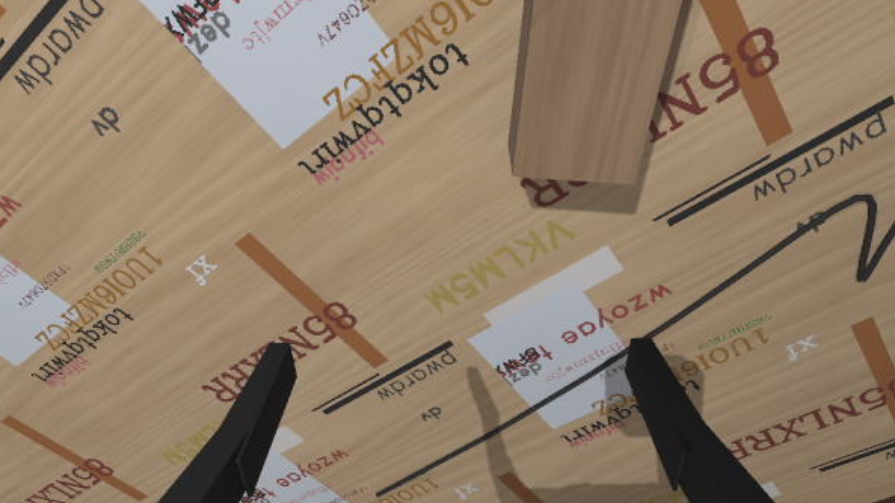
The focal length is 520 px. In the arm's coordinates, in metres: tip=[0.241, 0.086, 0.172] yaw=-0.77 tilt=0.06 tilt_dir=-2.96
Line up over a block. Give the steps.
Block: pixel (595, 38)
Going straight down, the gripper lands at: (468, 146)
Gap right in the picture ≈ 0.045 m
Gap up in the picture ≈ 0.055 m
Picture right, in the arm's axes = (cos(yaw), sin(yaw)) = (cos(-0.77), sin(-0.77)) = (0.718, -0.696)
Picture up, in the arm's axes = (-sin(yaw), cos(yaw)) = (0.696, 0.718)
Move = gap right * picture right + gap up * picture up = 0.045 * (0.718, -0.696) + 0.055 * (0.696, 0.718) = (0.071, 0.008) m
New position = tip + move = (0.241, 0.086) + (0.071, 0.008) = (0.312, 0.094) m
Distance to move = sqrt(0.071^2 + 0.008^2) = 0.071 m
Already lined up (within 0.02 m)? 0.071 >= 0.02, so no
